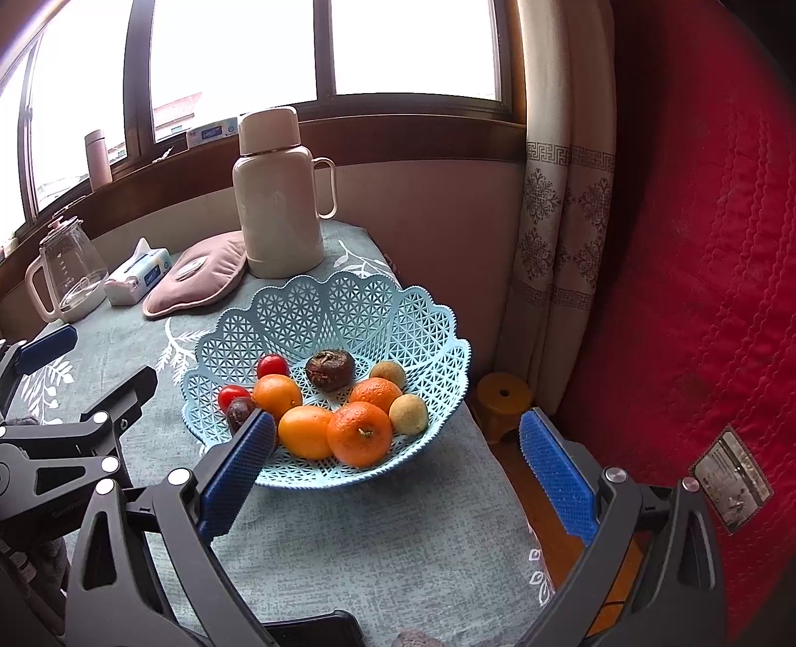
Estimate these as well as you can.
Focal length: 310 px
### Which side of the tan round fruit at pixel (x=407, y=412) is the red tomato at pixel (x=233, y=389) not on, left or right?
right

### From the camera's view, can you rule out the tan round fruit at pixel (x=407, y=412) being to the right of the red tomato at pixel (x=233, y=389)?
no

